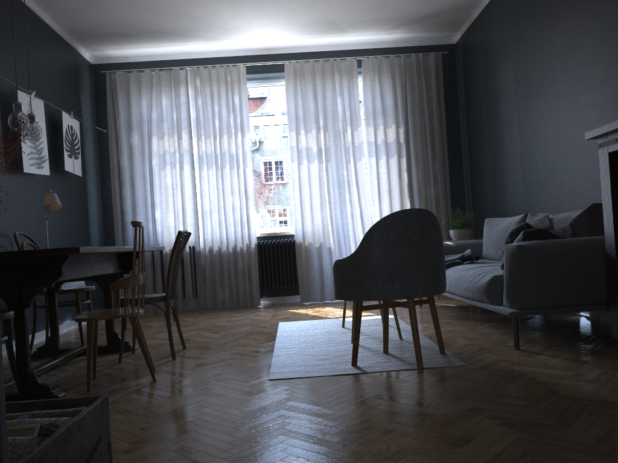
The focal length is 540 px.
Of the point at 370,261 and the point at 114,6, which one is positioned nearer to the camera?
the point at 370,261

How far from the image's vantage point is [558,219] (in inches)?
139

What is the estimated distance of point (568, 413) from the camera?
1.90 metres

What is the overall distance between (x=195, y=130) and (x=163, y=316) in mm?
2120

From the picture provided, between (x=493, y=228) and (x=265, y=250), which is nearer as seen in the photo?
(x=493, y=228)

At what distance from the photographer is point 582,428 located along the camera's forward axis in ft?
5.74

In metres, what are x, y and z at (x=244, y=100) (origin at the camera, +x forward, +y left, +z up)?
(6.13, 0.74, 1.60)

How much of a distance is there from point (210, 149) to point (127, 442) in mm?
4559

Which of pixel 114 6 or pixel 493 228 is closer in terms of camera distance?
pixel 493 228

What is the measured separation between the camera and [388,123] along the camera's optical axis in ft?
20.1

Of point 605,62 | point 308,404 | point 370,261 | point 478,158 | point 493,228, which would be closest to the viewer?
point 308,404

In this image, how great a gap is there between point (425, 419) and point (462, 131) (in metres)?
5.01

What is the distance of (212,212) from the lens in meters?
6.07

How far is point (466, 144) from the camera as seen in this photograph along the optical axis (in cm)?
622

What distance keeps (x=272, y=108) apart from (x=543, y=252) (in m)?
4.34

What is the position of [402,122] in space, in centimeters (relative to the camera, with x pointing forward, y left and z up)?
(619, -108, 136)

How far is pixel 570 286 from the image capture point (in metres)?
2.91

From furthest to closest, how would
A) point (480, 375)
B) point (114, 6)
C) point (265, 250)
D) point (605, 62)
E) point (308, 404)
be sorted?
1. point (265, 250)
2. point (114, 6)
3. point (605, 62)
4. point (480, 375)
5. point (308, 404)

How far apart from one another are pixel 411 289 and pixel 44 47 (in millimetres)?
4328

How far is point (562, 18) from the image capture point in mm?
3951

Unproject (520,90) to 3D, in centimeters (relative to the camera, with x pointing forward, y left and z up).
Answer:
(472, -187, 132)

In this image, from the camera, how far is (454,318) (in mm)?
4282

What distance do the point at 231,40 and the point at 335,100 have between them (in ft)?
4.39
